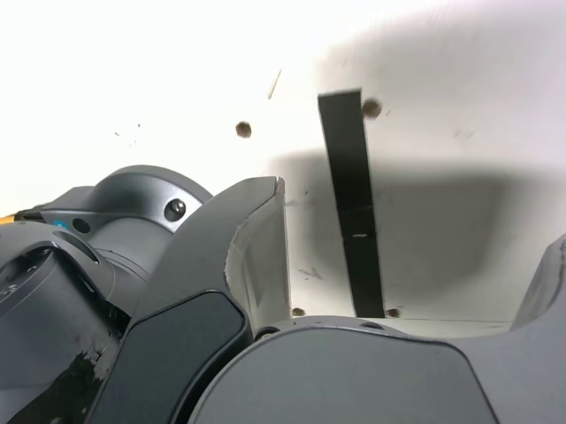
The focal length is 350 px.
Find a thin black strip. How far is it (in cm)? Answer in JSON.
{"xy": [339, 108], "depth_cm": 16.2}
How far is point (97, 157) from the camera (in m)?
0.211
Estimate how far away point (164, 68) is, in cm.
17.1
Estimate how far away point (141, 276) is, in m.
0.170
